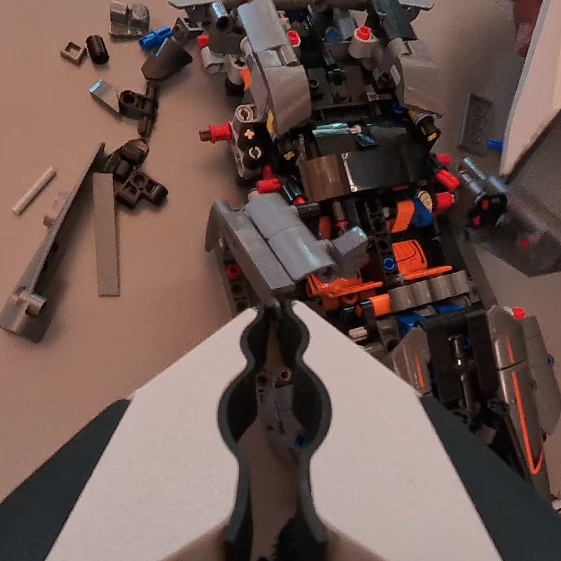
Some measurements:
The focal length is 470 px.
Prompt: What's the z-distance of the point at (334, 538) from the camera? [centimeters] Return JSON.
Response: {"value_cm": 6.3}

Prompt: What's the z-distance of the point at (122, 92) from the camera? [centimeters] Return JSON.
Response: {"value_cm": 21.1}

Prompt: What's the z-distance of the point at (479, 217) from the camera? [centimeters] Return JSON.
Response: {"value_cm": 19.7}

Prompt: What's the z-distance of the point at (173, 520) from the camera? [centimeters] Return JSON.
Response: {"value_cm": 6.5}

Prompt: What's the z-distance of the point at (435, 452) from the camera? [centimeters] Return JSON.
Response: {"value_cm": 7.9}

Prompt: What's the z-distance of the point at (376, 332) from the camera? [centimeters] Return JSON.
Response: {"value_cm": 16.6}

